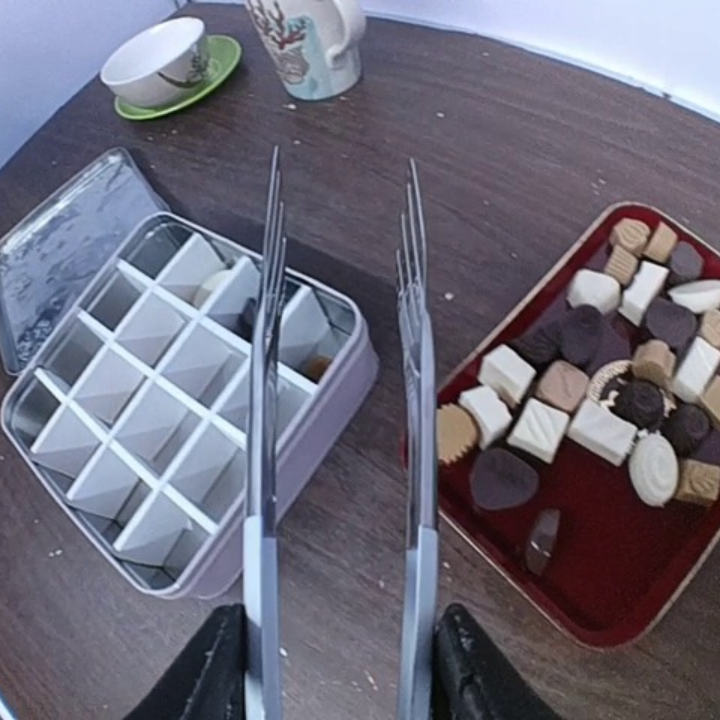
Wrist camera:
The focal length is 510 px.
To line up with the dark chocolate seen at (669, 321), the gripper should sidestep right.
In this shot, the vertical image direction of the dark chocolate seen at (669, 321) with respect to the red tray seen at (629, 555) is up.
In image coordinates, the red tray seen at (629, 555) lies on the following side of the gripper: right.
